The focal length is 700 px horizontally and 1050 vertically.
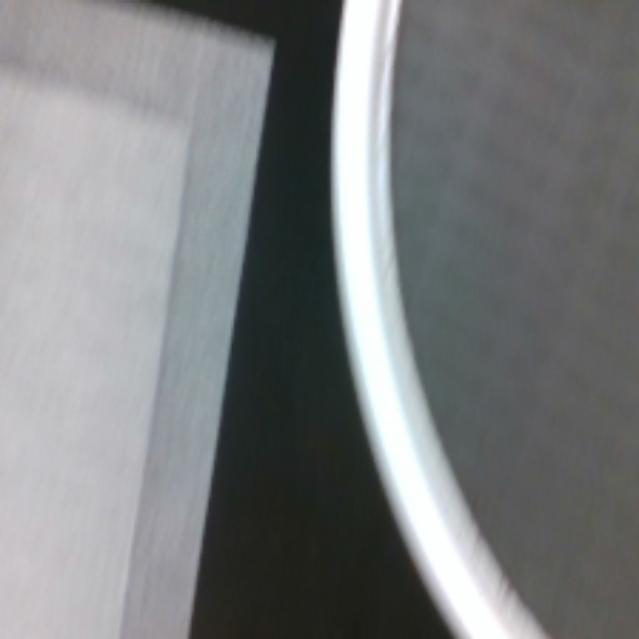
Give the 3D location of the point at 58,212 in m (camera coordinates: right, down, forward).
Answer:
(-0.163, -0.043, 0.426)

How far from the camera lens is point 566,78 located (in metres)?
0.219

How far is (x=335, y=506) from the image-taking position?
0.404 metres

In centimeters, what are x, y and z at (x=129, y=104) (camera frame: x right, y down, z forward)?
(-11.9, -8.6, 42.0)

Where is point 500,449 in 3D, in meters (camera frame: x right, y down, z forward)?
(0.055, 0.028, 0.225)

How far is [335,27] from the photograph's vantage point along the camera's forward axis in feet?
1.321

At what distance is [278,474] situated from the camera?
408 millimetres

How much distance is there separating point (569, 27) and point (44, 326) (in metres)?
0.329

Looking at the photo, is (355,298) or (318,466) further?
(318,466)

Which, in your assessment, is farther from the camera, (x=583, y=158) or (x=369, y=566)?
(x=369, y=566)

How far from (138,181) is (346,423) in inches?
6.18

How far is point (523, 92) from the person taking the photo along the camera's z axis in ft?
0.724

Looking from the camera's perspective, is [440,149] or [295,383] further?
[295,383]

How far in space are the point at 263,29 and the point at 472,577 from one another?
0.265m

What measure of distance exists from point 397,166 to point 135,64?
24.8 cm

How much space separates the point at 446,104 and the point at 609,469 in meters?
0.092

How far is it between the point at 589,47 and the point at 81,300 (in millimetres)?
312

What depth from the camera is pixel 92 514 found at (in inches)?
16.70

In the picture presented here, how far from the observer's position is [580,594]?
224mm

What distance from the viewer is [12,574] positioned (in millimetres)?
432

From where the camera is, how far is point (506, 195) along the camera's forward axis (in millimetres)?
222
